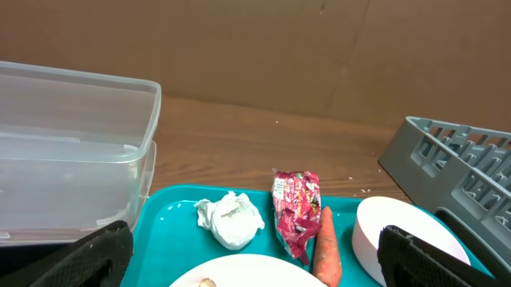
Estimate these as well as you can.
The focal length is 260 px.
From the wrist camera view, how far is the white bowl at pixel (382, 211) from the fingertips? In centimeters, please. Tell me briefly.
Around 29.9 cm to the white bowl at pixel (382, 211).
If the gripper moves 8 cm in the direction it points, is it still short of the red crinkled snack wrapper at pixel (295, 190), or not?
yes
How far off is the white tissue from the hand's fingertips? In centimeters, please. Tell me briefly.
Around 19.5 cm to the white tissue.
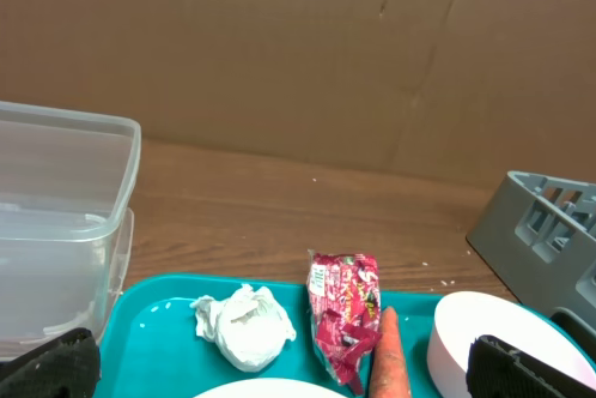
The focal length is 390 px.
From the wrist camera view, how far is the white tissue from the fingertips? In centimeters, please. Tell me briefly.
Around 19.5 cm to the white tissue.
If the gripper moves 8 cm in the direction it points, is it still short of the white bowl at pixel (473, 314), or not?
yes
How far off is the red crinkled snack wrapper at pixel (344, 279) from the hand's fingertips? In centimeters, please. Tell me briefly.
Around 25.8 cm to the red crinkled snack wrapper.
